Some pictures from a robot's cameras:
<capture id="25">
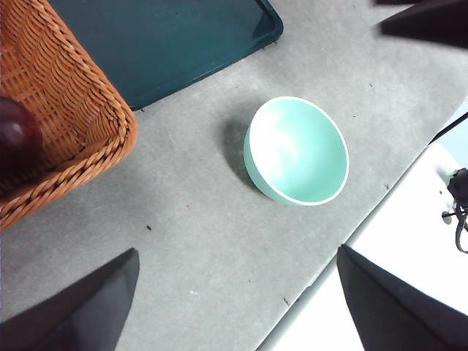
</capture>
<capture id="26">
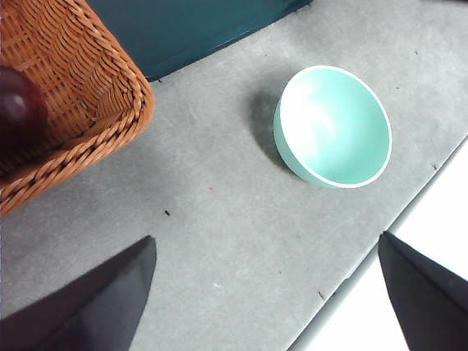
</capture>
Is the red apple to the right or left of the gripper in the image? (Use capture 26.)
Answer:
left
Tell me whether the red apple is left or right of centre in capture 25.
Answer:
left
